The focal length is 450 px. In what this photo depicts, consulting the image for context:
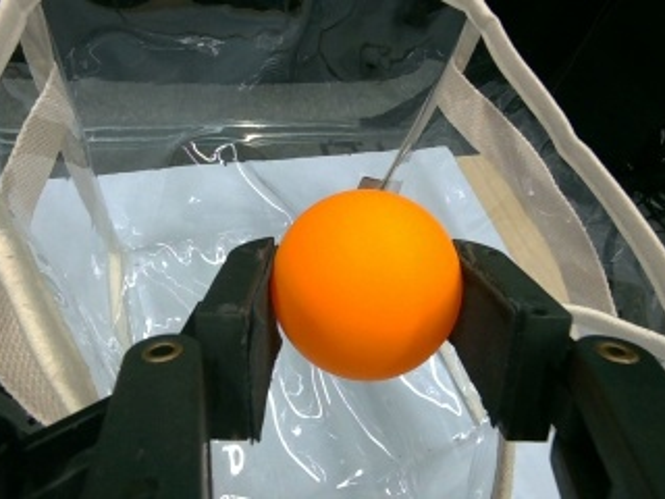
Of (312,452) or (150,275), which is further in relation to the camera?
(150,275)

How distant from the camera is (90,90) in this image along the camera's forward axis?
23.8 centimetres

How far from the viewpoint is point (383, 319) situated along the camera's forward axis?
0.084 meters

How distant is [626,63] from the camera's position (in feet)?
3.817

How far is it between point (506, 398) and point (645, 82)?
142.8cm

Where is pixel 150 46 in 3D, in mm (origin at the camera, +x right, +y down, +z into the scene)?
(-97, -108, 237)

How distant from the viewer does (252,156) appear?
0.359m

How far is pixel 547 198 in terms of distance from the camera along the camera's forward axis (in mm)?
234

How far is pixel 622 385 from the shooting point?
0.061 metres

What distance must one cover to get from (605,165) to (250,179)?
4.486 feet

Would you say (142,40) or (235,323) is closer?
(235,323)

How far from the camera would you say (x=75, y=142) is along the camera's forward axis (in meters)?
0.210

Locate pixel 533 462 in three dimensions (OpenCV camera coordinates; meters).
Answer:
(0.145, 0.154, 0.328)

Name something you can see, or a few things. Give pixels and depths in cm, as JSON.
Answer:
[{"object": "orange ball", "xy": [364, 298], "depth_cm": 8.4}]

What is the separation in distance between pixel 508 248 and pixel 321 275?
39.1 cm

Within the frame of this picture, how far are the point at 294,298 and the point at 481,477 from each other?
11.38 inches

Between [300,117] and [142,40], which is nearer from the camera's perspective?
[142,40]

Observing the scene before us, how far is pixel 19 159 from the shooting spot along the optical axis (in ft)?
0.544
